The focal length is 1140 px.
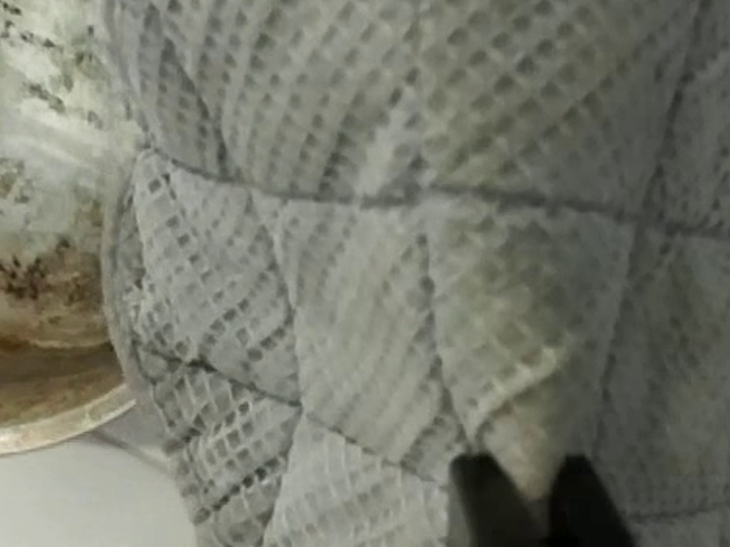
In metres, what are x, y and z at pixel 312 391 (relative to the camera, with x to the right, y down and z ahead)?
(-0.008, 0.018, 0.174)

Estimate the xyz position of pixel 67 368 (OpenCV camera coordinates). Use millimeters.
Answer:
(-78, 25, 298)

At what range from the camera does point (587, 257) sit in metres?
0.162

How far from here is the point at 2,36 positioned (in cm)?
30.2

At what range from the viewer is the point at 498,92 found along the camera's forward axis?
15.5 cm

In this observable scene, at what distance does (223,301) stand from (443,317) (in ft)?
0.132

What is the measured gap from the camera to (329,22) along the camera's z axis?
0.516 ft

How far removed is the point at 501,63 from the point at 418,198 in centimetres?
2.1

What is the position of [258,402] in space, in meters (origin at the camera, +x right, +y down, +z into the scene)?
(-0.017, 0.021, 0.181)

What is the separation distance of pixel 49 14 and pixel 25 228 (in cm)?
5.6

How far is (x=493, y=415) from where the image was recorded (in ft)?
0.515

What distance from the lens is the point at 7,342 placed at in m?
0.314

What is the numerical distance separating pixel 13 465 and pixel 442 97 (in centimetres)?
21.9

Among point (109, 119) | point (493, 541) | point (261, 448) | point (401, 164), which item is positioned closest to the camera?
point (493, 541)

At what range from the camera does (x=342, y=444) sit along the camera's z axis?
172 mm

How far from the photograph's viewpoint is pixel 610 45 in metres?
0.158

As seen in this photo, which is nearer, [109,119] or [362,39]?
[362,39]

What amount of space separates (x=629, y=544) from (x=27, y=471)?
0.229 metres

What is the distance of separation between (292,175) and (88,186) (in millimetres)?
151

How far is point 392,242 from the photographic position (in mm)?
161

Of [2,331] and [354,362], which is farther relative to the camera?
[2,331]

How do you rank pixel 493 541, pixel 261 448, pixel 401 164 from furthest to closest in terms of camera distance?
pixel 261 448
pixel 401 164
pixel 493 541

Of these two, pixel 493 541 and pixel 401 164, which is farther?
pixel 401 164
